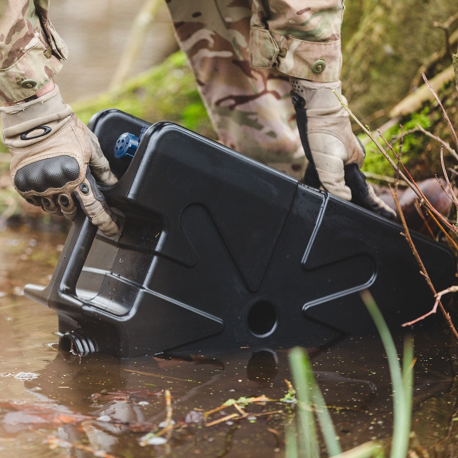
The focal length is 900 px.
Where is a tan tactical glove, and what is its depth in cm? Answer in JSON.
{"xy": [332, 145], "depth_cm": 112.6}
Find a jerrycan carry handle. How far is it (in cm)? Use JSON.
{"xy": [82, 224], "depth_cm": 106.3}
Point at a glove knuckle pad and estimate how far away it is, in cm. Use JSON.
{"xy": [46, 174], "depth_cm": 100.4}
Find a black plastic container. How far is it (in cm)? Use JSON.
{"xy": [227, 257], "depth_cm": 107.8}
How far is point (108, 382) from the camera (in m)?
0.974
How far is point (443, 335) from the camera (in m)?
1.136
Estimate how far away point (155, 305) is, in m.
1.045
